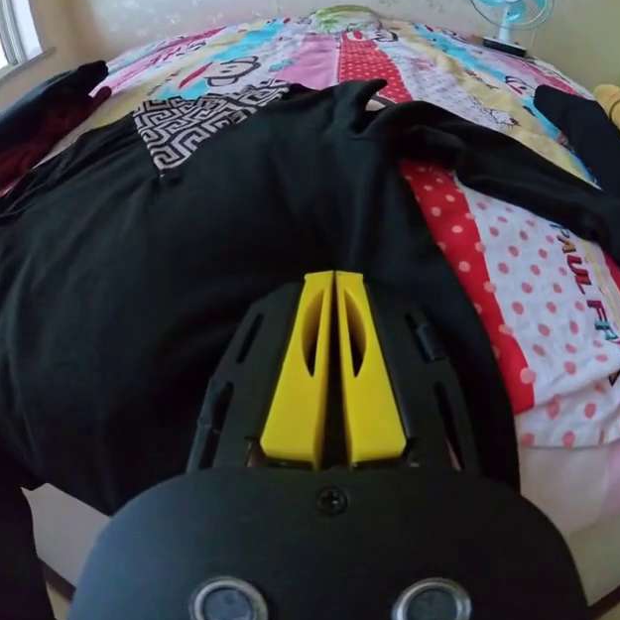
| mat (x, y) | mat not found |
| depth of the point at <423, 401> | 2.7 inches |
| distance camera to the colourful bedspread @ <550, 297> | 5.1 inches |
| pixel of the black long sleeve | <183, 247> |
| d(the point at <264, 133>, the point at <409, 419>) | 10.0 inches |
